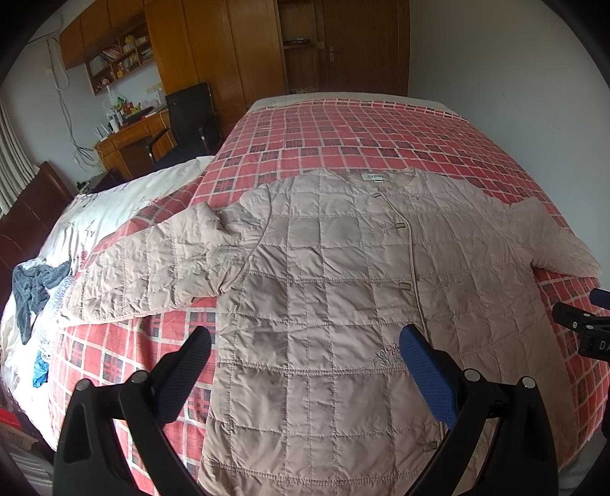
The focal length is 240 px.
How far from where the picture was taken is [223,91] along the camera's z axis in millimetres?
1639

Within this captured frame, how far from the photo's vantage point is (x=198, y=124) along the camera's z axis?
1.71 m

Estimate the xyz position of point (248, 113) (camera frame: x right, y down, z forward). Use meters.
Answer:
(-0.234, -0.595, 0.806)

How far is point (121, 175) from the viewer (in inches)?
85.02

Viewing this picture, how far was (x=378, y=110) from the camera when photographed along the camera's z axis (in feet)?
2.42

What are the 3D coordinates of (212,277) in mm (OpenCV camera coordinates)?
(-122, 24, 290)

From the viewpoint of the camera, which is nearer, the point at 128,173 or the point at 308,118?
the point at 308,118

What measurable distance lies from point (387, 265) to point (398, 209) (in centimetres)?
12.0

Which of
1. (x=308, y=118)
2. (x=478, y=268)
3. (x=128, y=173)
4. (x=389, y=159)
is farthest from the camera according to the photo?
(x=128, y=173)

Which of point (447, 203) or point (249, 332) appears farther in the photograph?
point (447, 203)

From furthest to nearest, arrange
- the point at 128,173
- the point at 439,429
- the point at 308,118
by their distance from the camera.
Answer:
the point at 128,173, the point at 308,118, the point at 439,429

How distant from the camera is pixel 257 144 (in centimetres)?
57.6

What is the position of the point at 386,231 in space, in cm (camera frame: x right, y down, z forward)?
(11.7, -4.1, 32.7)

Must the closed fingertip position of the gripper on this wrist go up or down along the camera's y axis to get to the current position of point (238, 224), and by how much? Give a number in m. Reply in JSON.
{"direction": "up", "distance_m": 0.089}

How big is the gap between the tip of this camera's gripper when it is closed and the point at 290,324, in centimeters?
12.5

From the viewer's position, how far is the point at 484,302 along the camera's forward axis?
238 mm

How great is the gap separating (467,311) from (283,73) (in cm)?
220.6

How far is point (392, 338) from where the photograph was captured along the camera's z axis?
0.23 meters

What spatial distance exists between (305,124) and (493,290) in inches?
26.13

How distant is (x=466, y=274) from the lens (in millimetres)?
267

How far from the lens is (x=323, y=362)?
22.2 centimetres

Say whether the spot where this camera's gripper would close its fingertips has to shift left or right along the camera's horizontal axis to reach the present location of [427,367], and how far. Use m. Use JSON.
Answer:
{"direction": "right", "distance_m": 0.049}

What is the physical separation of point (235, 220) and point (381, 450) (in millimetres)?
371

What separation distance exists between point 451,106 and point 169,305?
227.9 cm

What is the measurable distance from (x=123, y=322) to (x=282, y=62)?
217.9 centimetres

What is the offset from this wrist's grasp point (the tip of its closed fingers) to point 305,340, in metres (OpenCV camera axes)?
(0.001, 0.051, 0.106)

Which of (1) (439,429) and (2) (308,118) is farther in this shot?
(2) (308,118)
